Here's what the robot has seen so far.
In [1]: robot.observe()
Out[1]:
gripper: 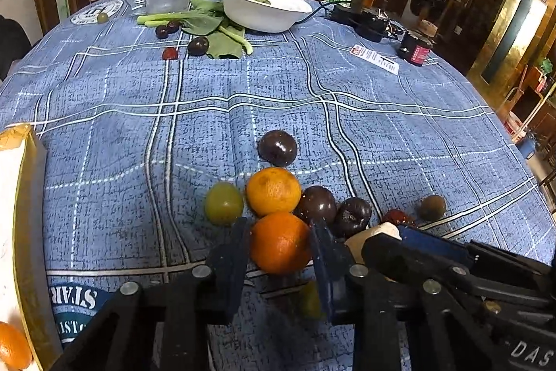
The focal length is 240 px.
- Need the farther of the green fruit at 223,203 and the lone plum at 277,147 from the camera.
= lone plum
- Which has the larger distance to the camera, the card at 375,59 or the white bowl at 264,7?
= card
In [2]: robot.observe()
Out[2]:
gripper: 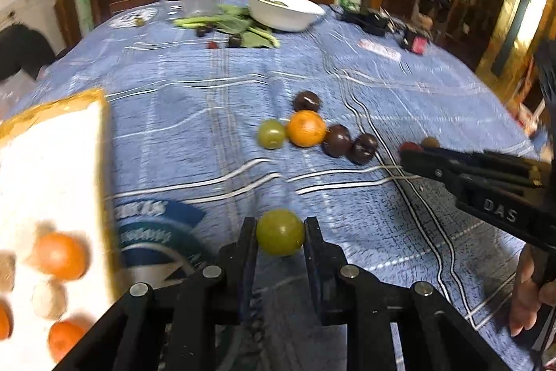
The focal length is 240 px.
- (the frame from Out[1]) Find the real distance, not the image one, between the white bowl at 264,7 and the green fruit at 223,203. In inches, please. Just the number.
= 10.4
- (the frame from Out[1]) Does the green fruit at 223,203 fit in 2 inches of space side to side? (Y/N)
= Y
